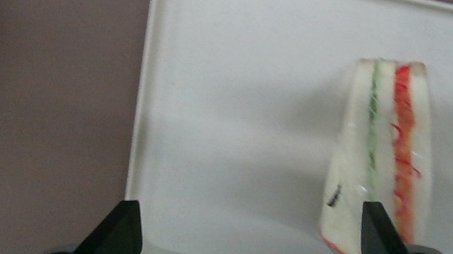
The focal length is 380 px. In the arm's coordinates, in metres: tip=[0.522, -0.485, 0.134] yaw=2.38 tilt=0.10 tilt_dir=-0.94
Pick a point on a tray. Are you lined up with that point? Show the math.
Tray: pixel (241, 82)
Where the gripper would land: (283, 128)
Offset right in the image ≈ -0.032 m
Offset up in the image ≈ 0.037 m
Image right, in the arm's axes = (cos(yaw), sin(yaw)) = (cos(2.38), sin(2.38)) = (-0.724, 0.690)
Image up, in the arm's axes = (-sin(yaw), cos(yaw)) = (-0.690, -0.724)
Move = offset right · image right + offset up · image up = -0.032 · (-0.724, 0.690) + 0.037 · (-0.690, -0.724) = (-0.002, -0.049) m
New position = tip + move = (0.522, -0.485) + (-0.002, -0.049) = (0.520, -0.534) m
Distance to move = √((-0.002)² + (-0.049)²) = 0.049 m
Lined up (within 0.02 m)? 0.049 ≥ 0.02, so no
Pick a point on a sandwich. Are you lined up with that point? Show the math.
Sandwich: pixel (387, 150)
Where the gripper would land: (283, 128)
Offset right in the image ≈ 0.070 m
Offset up in the image ≈ 0.003 m
Image right, in the arm's axes = (cos(yaw), sin(yaw)) = (cos(2.38), sin(2.38)) = (-0.724, 0.690)
Image up, in the arm's axes = (-sin(yaw), cos(yaw)) = (-0.690, -0.724)
Move = offset right · image right + offset up · image up = 0.070 · (-0.724, 0.690) + 0.003 · (-0.690, -0.724) = (-0.053, 0.046) m
New position = tip + move = (0.522, -0.485) + (-0.053, 0.046) = (0.469, -0.439) m
Distance to move = √((-0.053)² + 0.046²) = 0.070 m
Lined up (within 0.02 m)? 0.070 ≥ 0.02, so no
